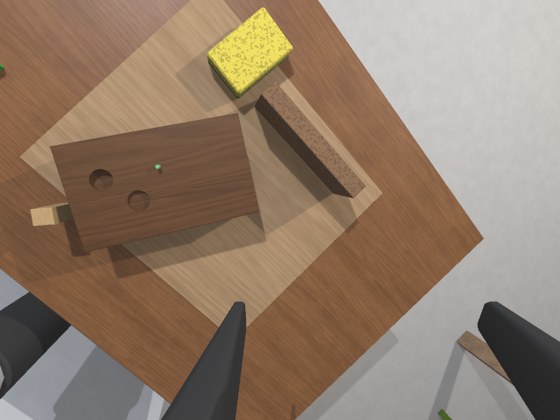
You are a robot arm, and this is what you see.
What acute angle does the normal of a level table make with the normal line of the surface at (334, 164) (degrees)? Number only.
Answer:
0
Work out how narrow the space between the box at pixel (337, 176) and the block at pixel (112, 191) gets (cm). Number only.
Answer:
3.1
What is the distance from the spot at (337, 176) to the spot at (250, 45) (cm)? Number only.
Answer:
18.6
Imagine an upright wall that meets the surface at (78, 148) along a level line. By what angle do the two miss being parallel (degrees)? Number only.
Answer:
90
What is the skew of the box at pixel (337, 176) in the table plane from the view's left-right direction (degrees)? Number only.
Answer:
46
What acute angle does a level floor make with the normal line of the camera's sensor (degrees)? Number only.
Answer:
77
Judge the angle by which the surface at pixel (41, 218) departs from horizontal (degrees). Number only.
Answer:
0
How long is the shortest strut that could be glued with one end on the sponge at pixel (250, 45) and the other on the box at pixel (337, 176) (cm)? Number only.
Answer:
1.9
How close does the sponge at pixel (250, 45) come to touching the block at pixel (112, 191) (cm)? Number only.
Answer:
2.8
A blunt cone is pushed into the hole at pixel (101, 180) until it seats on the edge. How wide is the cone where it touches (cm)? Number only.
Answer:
2.4
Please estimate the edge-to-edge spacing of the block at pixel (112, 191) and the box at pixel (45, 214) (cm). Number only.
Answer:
1.8
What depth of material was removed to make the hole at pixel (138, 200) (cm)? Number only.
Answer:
0.4
